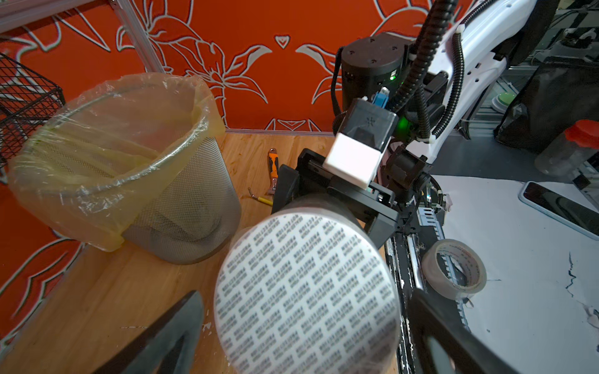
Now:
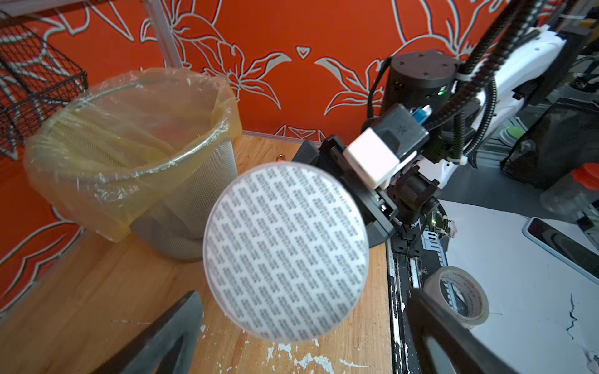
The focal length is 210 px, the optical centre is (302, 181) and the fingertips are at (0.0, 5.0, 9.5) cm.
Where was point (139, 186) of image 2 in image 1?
[123, 194]
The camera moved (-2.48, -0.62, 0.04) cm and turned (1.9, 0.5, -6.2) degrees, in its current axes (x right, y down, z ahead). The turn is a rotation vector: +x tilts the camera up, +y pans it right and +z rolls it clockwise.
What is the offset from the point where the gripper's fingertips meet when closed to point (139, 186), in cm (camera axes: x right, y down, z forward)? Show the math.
In image 1: (123, 194)
Lens distortion: small
With the camera's turn undone = (123, 194) rotated by (-1.9, -0.5, 6.2) degrees = (119, 181)
Parallax in x = 119 - 139 = -20 px
Pixels from centre = 119 - 302 = -183 px
Depth = (focal length * move right - pixels from centre * move ahead) / parallax = (210 * (-2.48) - (-183) * 0.04) / (-20) = (-520.8 - (-7.32)) / (-20) = -513.48 / (-20) = 25.7 cm
Right of the camera ~ -20.1 cm
Down from the camera ~ 0.6 cm
Offset = (right, down, depth) - fingertips = (-20.1, 0.6, 25.7) - (0.0, 5.0, 9.5) = (-20.1, -4.4, 16.2) cm
Would closing now pinch that exact spot? no
